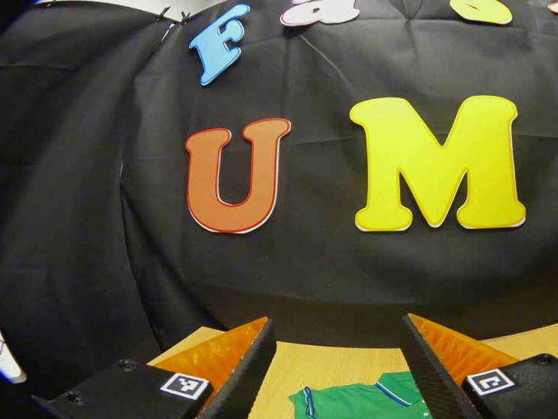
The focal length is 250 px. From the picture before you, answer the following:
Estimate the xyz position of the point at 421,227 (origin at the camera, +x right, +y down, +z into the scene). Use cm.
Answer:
(23.7, 3.6, 35.3)

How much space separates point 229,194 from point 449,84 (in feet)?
1.647

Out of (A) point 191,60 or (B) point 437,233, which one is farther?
(A) point 191,60

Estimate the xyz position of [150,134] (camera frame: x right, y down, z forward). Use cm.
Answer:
(-38.9, -22.9, 60.0)

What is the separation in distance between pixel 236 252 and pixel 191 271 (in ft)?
0.615

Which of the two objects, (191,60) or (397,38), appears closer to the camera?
(397,38)

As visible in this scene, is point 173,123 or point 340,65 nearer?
point 340,65

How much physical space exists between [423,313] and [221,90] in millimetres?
720

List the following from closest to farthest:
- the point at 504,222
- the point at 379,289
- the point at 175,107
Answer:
the point at 504,222
the point at 379,289
the point at 175,107

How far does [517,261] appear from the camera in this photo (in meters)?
0.276

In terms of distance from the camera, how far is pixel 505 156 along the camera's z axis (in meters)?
0.264

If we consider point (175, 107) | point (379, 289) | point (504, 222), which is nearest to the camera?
point (504, 222)

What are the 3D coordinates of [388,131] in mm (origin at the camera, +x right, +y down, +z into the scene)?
(177, -150, 352)

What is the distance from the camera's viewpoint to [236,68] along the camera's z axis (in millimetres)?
488

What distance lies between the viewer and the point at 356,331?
45.2cm

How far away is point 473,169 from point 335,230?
0.275 m

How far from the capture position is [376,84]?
14.12 inches

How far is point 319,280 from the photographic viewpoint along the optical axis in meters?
0.455

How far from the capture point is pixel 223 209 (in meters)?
0.519

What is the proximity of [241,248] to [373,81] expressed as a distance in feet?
1.520

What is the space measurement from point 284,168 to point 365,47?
32.4cm

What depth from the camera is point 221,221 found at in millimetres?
526

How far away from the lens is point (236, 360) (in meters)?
0.089
